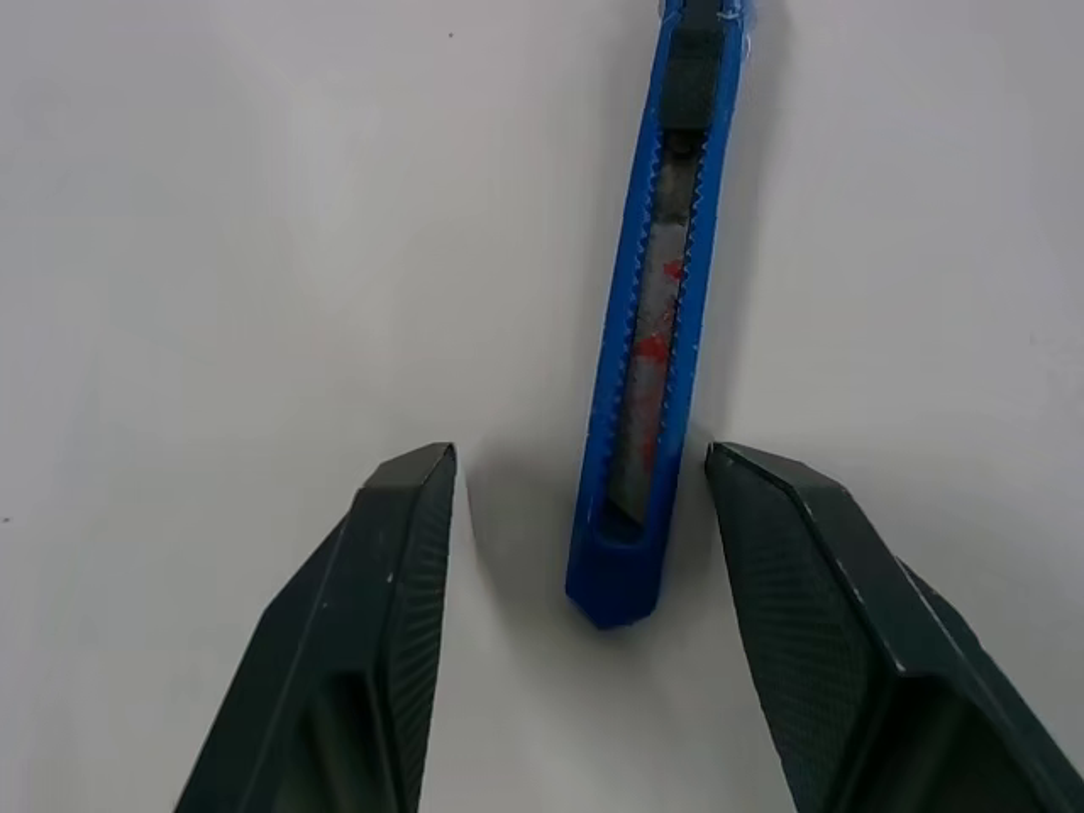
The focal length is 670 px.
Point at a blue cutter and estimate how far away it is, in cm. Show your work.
Position in the image: (646, 376)
Opposite edges: (609, 304), (701, 318)
Span in the image = √((701 − 609)² + (318 − 304)²) = 93 px
Real span ≈ 1.4 cm
Distance from the camera = focal length × real span ÷ span in the image = 670 × 1.4 ÷ 93 = 10.1 cm
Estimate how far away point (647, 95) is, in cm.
10.6
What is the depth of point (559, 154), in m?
0.117
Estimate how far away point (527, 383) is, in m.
0.110
